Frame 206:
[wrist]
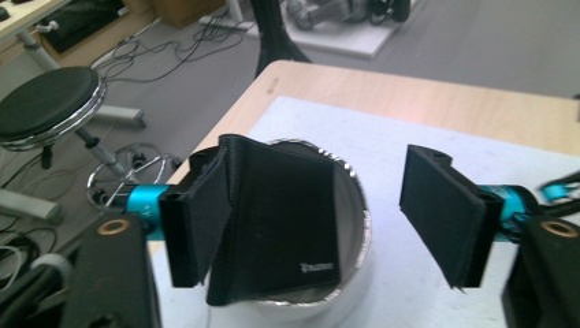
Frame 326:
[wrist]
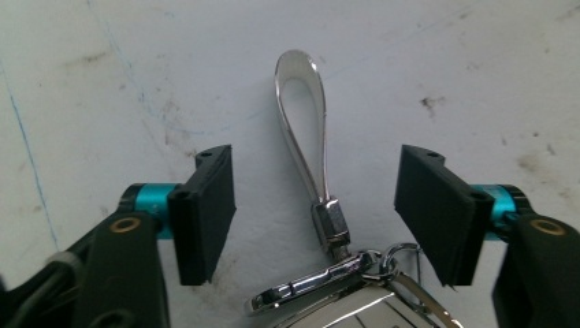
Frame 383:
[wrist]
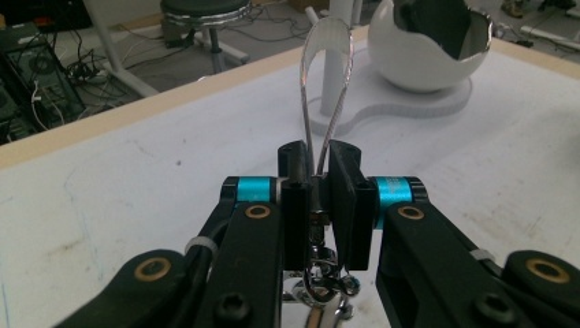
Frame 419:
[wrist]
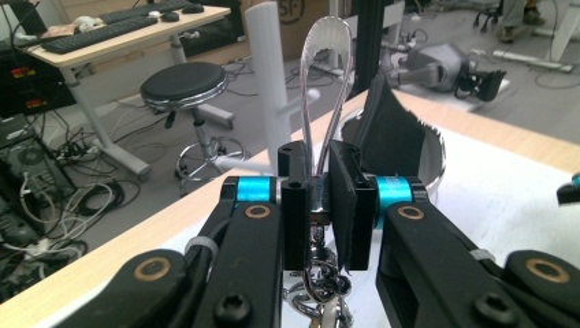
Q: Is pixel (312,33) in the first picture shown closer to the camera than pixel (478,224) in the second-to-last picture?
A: no
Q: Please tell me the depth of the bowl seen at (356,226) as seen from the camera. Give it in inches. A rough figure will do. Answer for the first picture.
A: 9
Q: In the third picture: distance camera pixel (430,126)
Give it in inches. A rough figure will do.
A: 13
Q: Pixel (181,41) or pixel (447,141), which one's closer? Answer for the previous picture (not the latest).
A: pixel (447,141)
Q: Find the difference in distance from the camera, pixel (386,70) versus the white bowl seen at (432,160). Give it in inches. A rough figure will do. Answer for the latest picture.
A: 63
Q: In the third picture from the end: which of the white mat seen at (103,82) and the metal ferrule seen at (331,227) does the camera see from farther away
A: white mat
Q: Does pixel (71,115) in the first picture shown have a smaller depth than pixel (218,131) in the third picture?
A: no
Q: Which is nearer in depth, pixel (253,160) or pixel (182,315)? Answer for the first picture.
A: pixel (253,160)
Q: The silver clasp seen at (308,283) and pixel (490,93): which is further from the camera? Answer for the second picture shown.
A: pixel (490,93)
